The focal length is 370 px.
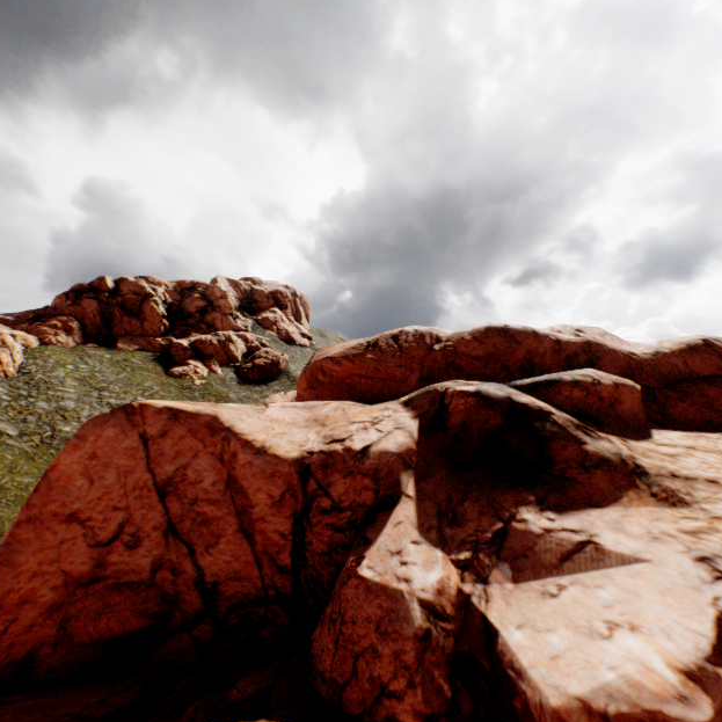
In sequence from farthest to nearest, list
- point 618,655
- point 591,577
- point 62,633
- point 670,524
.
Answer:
point 62,633 > point 670,524 > point 591,577 > point 618,655

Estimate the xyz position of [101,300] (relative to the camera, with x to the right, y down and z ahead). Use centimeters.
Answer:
(-4161, -958, 5958)

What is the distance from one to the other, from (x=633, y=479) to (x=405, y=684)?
11243 mm

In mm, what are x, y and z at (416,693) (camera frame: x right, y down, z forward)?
(1480, 8883, 9781)

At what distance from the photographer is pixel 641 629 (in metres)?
8.87

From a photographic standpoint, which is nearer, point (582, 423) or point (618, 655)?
point (618, 655)

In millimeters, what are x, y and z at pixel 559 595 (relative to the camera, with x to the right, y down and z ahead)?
(5941, 7036, 11033)

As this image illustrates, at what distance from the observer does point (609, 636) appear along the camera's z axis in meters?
8.99

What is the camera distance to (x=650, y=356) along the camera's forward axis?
23061 millimetres

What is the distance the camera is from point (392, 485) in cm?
1543

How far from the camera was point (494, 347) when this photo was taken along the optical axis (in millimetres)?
23440

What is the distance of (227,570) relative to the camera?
16.3 meters

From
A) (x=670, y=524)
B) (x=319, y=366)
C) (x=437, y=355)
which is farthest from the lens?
(x=319, y=366)

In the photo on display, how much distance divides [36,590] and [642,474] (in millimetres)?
25428

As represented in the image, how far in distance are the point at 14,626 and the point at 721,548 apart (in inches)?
1022

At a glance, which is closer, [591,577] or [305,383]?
[591,577]

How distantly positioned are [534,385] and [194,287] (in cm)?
7423

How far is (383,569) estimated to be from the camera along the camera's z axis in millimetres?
12181

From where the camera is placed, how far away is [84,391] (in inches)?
1759

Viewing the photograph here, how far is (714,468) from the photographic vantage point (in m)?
14.7

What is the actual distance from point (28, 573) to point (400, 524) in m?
16.1

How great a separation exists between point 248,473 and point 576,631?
12810 mm
